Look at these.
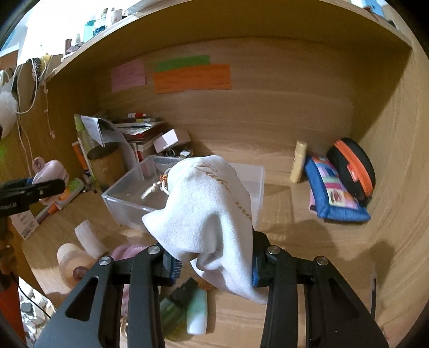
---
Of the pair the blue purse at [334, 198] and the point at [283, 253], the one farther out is the blue purse at [334, 198].
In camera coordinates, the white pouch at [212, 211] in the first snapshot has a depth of 7.4 centimetres.
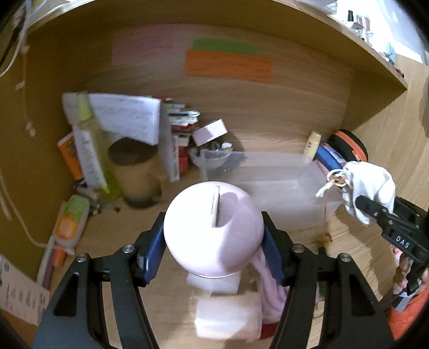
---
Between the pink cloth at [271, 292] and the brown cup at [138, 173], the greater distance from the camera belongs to the brown cup.
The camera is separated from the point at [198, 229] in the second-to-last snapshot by 7.2 centimetres.
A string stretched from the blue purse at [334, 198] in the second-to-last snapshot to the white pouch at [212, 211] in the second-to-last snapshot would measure 26.0 centimetres.
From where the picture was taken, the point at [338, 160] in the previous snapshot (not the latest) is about 25.6 centimetres away.
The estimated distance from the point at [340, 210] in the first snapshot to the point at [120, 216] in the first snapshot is 38.3 centimetres.
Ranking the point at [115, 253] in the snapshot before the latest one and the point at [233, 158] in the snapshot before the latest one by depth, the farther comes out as the point at [233, 158] in the snapshot before the latest one.
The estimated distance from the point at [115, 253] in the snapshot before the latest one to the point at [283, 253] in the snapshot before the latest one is 22.3 centimetres.
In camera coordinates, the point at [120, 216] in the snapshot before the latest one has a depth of 25.6 centimetres.
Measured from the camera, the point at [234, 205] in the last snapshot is 9.4 centimetres away.
